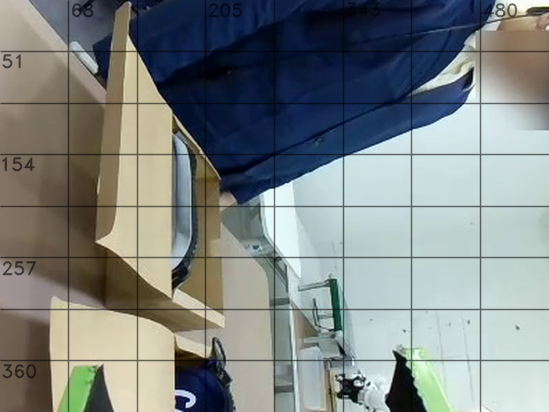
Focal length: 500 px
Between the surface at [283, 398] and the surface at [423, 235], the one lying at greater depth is the surface at [423, 235].
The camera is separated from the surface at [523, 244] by 150.8 inches.
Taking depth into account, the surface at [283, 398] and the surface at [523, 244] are 103.5 inches apart.
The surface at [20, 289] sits 15.8 inches from the camera.
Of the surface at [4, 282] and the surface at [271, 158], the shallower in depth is the surface at [4, 282].
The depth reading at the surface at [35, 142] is 18.1 inches.
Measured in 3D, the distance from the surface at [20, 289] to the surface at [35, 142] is 5.9 inches.
